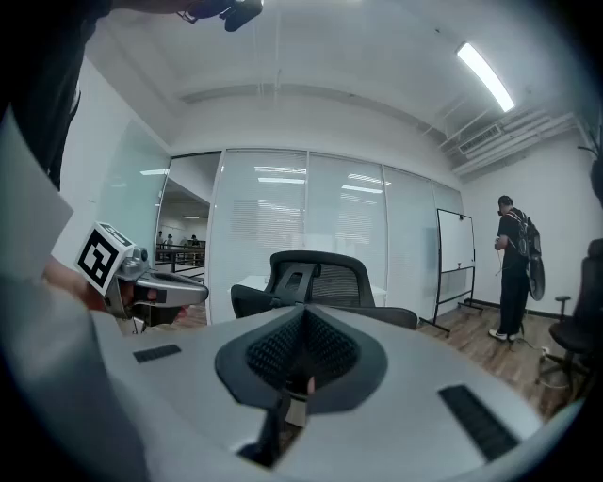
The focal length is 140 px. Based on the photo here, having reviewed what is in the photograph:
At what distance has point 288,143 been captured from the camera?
164.7 cm

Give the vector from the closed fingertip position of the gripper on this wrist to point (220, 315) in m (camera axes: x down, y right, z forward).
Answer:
(0.859, -0.973, 1.316)

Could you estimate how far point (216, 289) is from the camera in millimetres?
1439

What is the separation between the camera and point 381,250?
168.9 cm

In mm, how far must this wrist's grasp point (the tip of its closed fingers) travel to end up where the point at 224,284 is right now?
1678

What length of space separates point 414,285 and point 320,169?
209.2 cm

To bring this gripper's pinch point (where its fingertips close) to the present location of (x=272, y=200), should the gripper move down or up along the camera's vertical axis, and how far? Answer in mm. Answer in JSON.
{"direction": "up", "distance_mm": 490}

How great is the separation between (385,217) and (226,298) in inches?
87.45

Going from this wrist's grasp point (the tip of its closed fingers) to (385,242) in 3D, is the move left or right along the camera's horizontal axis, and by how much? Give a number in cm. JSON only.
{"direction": "right", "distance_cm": 109.1}

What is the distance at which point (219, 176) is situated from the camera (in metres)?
1.527

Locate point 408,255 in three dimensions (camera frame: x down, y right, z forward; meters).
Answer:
(0.235, 1.482, 1.725)

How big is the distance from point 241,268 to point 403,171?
265.0 cm

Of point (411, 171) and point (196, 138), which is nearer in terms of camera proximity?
point (196, 138)

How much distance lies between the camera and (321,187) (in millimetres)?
1669

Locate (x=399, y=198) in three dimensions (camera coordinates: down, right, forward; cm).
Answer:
(-58.4, 137.4, 176.9)

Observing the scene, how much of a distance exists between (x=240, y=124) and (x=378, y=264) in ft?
8.763

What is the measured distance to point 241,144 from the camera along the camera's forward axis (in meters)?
1.581

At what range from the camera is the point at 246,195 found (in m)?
1.552

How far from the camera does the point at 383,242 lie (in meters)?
1.701

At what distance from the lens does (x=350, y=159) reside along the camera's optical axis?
1.736 m

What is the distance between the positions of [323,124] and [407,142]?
1.539 metres

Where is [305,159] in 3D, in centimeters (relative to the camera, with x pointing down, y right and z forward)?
(-100.7, 3.6, 166.4)

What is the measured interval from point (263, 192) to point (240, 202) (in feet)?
0.946
